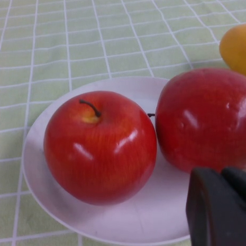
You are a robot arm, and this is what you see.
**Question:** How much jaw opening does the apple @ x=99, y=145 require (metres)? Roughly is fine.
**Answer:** 0.08 metres

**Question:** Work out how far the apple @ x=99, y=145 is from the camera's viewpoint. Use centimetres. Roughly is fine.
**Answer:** 20 centimetres

